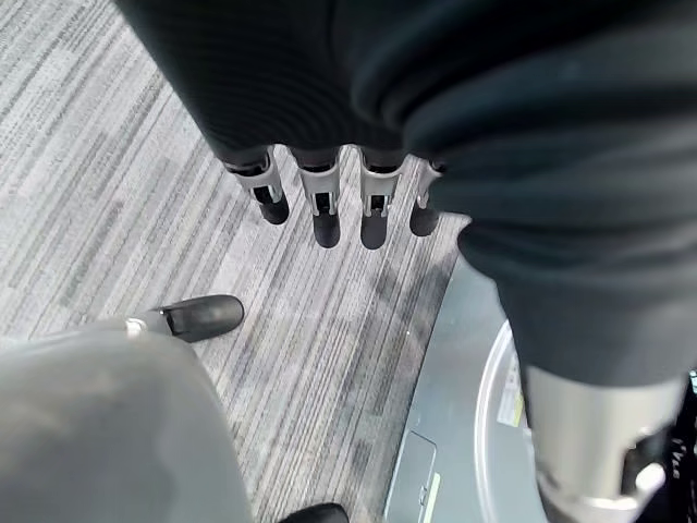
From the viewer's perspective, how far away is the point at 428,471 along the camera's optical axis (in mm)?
452

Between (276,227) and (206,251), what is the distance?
113 mm

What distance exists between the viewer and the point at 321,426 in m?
0.54

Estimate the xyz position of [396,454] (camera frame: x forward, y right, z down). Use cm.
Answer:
(56.2, 6.7, 28.4)

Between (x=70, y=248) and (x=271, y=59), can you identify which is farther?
(x=70, y=248)

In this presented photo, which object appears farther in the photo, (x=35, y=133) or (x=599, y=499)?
(x=35, y=133)

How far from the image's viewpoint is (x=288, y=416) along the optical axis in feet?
1.73

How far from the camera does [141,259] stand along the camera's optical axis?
1.640ft

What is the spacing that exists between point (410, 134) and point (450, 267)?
23.64 inches

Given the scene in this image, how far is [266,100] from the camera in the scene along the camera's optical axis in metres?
0.07

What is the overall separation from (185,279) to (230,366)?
0.484ft

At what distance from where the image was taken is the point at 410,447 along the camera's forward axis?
0.51 metres

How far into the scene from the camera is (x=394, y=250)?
61.6 cm

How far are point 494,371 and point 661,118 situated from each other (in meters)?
0.42

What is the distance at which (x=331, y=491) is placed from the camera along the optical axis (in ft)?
1.74

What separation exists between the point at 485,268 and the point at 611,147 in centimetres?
3.1

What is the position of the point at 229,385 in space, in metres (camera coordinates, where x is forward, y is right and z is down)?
(0.510, -0.190, 0.153)

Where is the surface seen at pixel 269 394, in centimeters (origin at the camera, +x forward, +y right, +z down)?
(52.3, -13.3, 17.3)

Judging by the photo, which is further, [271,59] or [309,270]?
[309,270]

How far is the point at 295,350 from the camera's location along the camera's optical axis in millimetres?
543

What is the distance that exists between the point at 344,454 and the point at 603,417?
1.771 feet
